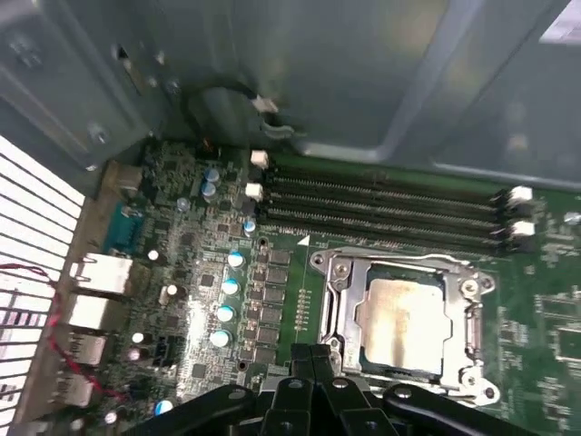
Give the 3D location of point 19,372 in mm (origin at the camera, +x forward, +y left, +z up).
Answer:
(144, 109, -61)

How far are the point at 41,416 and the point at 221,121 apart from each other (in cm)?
16.4

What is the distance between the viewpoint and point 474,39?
0.416 ft

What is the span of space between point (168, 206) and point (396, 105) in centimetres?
13.5

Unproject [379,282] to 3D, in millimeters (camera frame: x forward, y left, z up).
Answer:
(191, -49, -32)

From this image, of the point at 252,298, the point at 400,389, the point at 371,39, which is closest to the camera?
the point at 400,389

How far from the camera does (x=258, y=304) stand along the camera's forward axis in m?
0.193

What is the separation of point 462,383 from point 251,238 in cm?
13.1

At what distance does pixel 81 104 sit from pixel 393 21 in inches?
4.65

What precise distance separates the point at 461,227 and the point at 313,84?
0.117m

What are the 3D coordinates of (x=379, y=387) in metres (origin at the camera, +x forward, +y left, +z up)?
(0.179, -0.045, -0.083)

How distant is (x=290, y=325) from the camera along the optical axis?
190 mm

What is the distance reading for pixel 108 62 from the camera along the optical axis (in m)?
0.131

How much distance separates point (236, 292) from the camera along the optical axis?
19.0 cm

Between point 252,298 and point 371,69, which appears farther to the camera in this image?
point 252,298

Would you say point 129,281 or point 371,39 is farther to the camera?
point 129,281

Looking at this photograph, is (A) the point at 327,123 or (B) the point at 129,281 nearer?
(B) the point at 129,281

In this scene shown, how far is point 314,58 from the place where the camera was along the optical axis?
150 mm

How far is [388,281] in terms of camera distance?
191mm

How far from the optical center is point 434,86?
0.152 meters

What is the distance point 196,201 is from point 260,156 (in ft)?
0.152

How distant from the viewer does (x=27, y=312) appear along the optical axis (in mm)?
144

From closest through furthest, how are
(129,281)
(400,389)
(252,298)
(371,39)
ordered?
1. (400,389)
2. (371,39)
3. (129,281)
4. (252,298)
